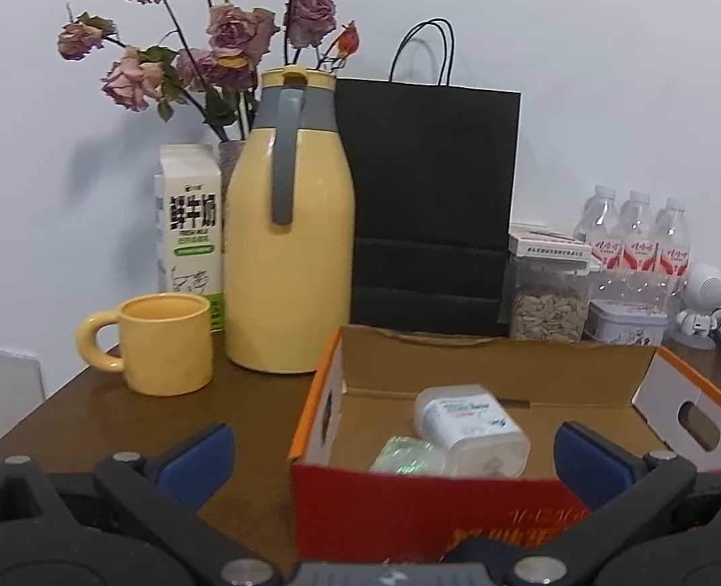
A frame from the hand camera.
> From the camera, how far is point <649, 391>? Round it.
0.43 metres
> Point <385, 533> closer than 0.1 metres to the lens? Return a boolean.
False
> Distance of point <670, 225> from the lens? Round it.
0.66 metres
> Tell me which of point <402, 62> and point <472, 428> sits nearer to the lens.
Point <472, 428>
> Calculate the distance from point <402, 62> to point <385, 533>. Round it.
0.62 metres
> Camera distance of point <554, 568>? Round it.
0.06 metres
